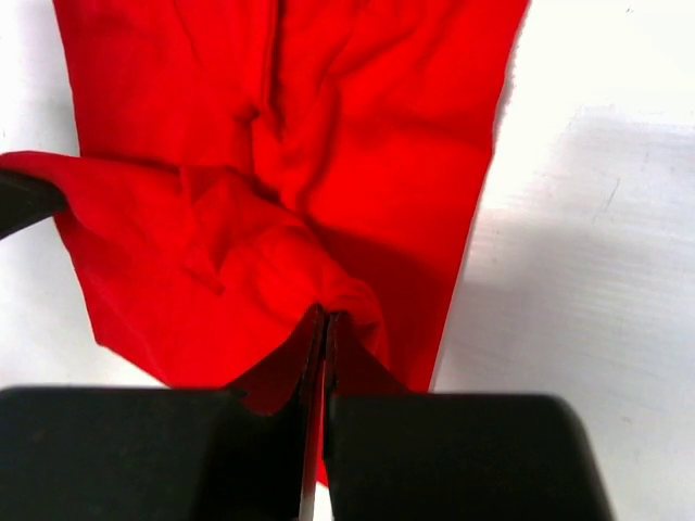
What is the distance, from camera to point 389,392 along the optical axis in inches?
3.01

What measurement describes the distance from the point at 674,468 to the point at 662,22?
0.164 m

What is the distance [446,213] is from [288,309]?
7.6 centimetres

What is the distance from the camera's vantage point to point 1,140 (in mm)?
304

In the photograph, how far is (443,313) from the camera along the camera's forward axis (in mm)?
188

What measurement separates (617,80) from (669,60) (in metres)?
0.014

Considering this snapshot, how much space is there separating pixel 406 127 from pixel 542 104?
0.049 metres

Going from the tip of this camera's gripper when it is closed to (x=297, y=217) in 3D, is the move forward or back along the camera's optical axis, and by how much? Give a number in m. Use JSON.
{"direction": "forward", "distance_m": 0.046}

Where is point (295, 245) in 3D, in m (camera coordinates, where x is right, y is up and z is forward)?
(-0.020, 0.008, 0.165)

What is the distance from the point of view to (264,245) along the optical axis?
6.86 inches

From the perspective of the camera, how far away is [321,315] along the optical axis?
131 millimetres

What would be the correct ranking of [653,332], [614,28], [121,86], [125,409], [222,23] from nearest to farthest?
1. [125,409]
2. [614,28]
3. [653,332]
4. [222,23]
5. [121,86]

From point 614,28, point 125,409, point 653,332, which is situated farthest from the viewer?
point 653,332

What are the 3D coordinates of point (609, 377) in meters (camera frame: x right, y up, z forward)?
(0.105, -0.044, 0.168)

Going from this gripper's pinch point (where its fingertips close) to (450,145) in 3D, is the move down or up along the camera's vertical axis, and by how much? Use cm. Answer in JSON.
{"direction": "up", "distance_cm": 6.3}

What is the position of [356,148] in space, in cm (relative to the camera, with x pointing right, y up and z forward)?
(0.4, 5.0, 18.0)

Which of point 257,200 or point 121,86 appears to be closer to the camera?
point 257,200

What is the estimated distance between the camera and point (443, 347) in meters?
0.198

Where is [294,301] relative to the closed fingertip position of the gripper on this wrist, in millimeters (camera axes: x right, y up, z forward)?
(-15, 3, 19)

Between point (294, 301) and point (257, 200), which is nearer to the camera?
point (294, 301)

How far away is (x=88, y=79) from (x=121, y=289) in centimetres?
12.3

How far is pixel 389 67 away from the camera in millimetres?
161

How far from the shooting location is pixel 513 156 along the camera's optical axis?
15.8 cm

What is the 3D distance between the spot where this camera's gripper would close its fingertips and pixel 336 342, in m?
0.044

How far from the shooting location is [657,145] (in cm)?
13.7

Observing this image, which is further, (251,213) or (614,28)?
(251,213)

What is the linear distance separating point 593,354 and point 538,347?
20mm
